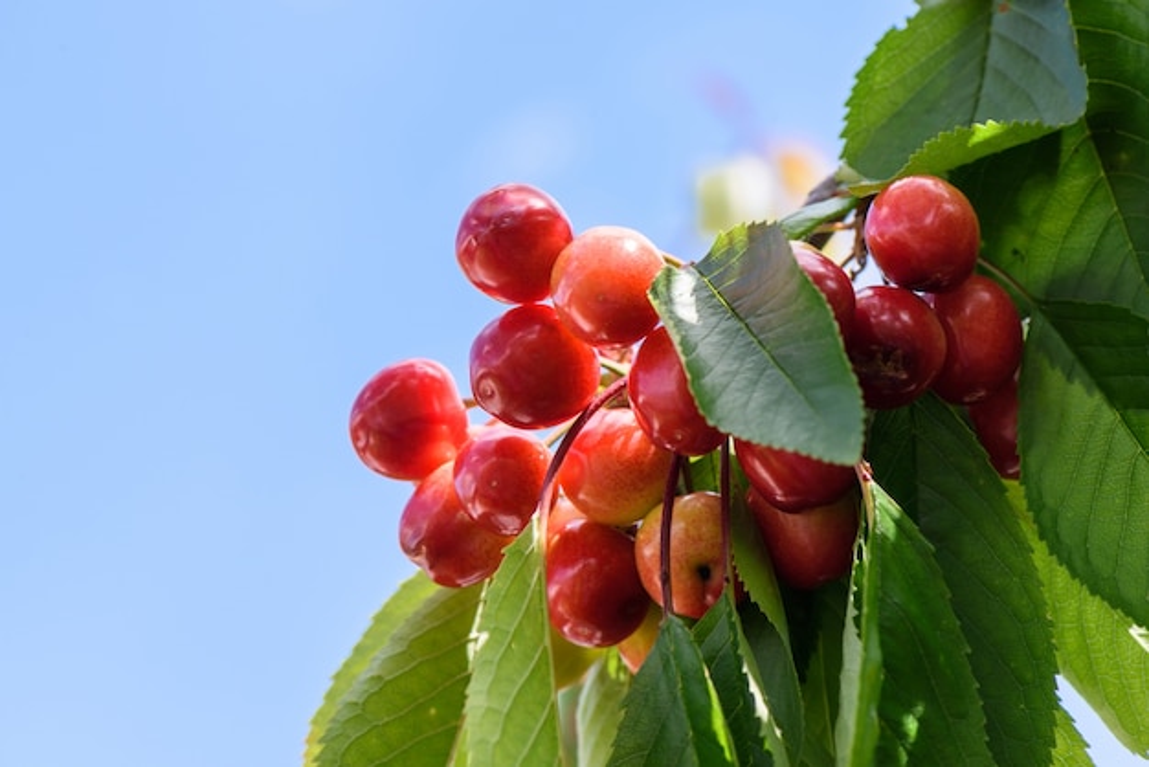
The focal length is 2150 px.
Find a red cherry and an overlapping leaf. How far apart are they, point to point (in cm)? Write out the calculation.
Red cherry: pixel (977, 340), depth ≈ 40.4 cm
Overlapping leaf: pixel (762, 347), depth ≈ 35.2 cm
Gap across the image ≈ 4.5 cm
Depth gap = 40.4 − 35.2 = 5.2 cm
Distance = √(gap across the image² + depth gap²) = √(4.5² + 5.2²) = 6.9 cm
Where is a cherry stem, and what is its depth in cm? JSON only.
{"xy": [569, 441], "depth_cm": 41.3}
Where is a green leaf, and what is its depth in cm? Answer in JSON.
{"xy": [907, 654], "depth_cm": 35.8}
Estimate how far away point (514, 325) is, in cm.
41.2
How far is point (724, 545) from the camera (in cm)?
38.6
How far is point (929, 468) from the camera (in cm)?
40.8
